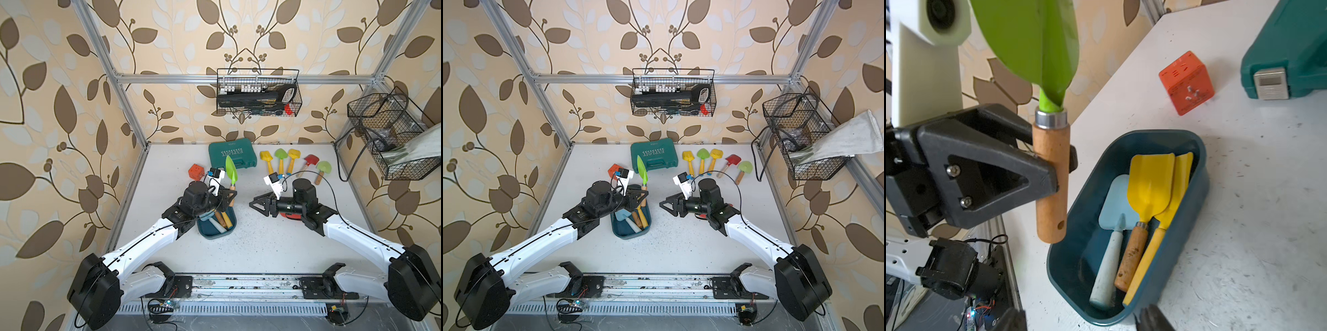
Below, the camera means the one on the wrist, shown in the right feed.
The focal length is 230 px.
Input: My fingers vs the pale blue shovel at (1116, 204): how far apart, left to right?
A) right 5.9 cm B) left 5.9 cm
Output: A) right 5.9 cm
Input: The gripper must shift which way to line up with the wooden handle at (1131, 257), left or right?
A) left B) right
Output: B) right
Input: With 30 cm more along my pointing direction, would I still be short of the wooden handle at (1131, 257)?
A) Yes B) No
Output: B) No
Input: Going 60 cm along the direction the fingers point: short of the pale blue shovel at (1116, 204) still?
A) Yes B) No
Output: B) No
